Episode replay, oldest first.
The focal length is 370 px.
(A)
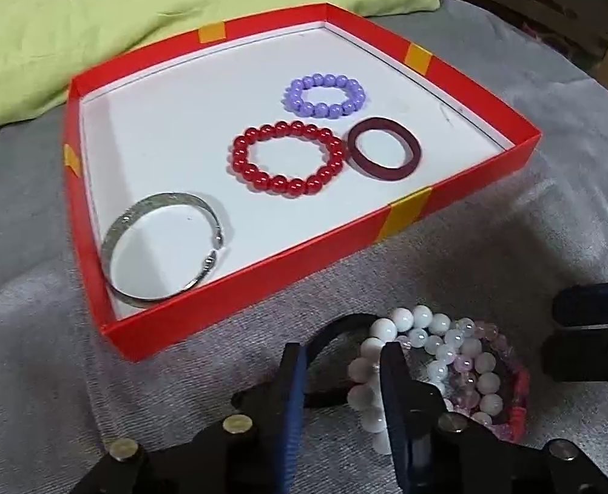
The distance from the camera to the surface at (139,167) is 0.211 m.
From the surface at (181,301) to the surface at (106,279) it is 0.056 m.
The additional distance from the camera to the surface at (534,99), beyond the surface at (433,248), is 0.118 m.
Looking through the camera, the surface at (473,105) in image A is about 0.240 m away.
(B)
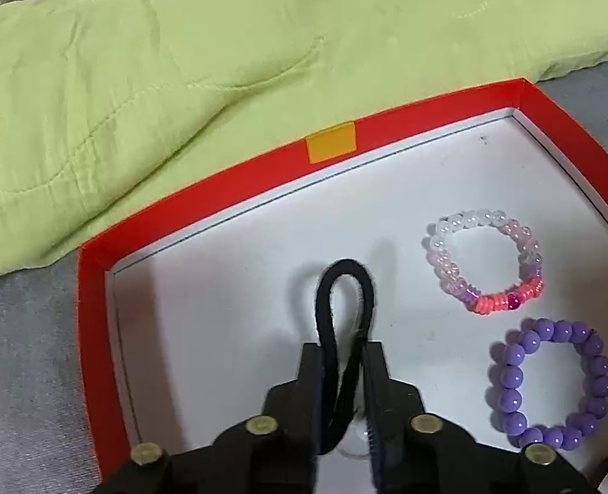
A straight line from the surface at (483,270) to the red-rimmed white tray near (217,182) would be 0.128 m long.
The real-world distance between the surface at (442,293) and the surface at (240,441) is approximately 0.106 m.
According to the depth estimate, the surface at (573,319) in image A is 0.136 m from the camera.
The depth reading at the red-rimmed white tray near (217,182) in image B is 0.172 m.
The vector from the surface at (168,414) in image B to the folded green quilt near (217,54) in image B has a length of 0.179 m.
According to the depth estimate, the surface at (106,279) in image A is 0.157 m from the camera.
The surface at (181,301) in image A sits 0.129 m from the camera.
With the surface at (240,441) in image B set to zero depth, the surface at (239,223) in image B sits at 0.109 m.
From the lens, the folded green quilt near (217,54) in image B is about 0.180 m away.
